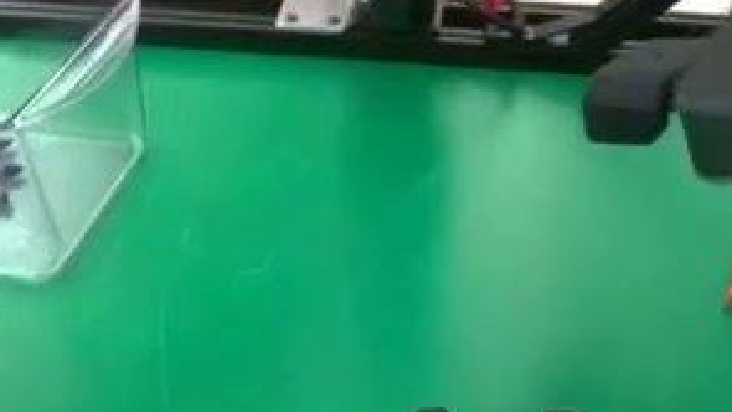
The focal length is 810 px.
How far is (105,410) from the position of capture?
14.19 inches

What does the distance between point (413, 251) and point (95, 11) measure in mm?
331

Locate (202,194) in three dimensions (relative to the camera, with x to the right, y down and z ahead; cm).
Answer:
(-9.4, -0.5, 47.9)

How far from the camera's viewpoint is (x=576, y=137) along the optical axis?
1.708 feet

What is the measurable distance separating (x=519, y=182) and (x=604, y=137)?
15.5 centimetres

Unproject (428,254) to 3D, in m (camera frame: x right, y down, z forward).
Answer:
(0.034, 0.027, 0.437)

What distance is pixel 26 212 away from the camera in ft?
1.514

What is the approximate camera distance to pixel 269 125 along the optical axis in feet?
1.751

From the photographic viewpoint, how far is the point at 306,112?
0.544m

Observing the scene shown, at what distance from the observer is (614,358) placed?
37.8cm

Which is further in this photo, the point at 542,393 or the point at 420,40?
the point at 420,40

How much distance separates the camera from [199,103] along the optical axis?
55.5cm

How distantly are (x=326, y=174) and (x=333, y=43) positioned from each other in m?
0.140

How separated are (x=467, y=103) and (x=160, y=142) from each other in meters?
0.202

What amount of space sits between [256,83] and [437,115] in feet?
0.422

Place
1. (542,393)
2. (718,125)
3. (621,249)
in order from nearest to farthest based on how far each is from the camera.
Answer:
(718,125)
(542,393)
(621,249)

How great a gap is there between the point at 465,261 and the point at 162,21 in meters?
0.313

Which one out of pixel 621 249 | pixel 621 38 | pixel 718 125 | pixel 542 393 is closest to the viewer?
pixel 718 125

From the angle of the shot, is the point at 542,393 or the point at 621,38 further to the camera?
the point at 621,38

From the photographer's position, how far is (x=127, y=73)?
18.29 inches

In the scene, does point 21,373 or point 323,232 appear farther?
point 323,232

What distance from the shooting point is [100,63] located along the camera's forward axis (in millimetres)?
406

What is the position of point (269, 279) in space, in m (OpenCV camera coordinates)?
(-0.050, 0.039, 0.423)
